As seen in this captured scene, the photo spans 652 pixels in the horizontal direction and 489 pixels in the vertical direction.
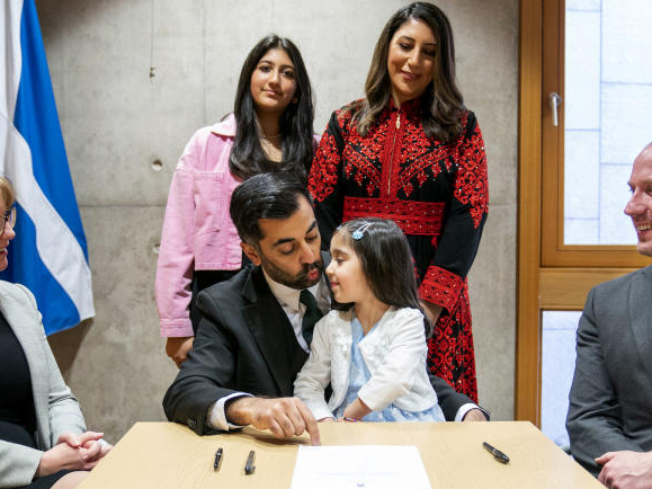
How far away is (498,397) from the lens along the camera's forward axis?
347cm

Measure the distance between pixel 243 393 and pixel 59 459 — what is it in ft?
1.47

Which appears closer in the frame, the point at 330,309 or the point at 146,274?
the point at 330,309

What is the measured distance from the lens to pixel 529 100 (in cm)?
341

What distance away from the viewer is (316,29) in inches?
137

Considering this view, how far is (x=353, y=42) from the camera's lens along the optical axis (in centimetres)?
347

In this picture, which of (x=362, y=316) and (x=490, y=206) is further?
(x=490, y=206)

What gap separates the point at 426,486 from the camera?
1.26m

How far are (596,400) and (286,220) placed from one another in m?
0.89

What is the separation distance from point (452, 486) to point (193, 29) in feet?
9.01

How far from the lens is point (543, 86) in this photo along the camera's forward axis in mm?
3520

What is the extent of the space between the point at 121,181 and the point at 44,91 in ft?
1.64

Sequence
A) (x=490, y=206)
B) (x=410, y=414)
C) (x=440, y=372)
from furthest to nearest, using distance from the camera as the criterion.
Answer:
(x=490, y=206) → (x=440, y=372) → (x=410, y=414)

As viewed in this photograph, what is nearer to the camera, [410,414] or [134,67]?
[410,414]

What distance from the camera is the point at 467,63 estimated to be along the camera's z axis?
343 centimetres

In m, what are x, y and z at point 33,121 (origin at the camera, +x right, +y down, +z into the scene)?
(-1.23, -0.52, 3.27)

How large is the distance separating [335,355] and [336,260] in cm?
24

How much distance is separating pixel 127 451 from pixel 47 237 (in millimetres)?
1974

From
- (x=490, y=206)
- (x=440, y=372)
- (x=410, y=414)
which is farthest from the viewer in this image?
(x=490, y=206)

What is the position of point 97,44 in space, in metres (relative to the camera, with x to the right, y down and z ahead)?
(-1.04, -0.91, 3.54)

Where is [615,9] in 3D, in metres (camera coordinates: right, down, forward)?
(1.34, -1.08, 3.56)

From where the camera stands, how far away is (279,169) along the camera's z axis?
2.67 m

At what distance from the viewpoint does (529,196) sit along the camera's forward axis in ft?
11.2
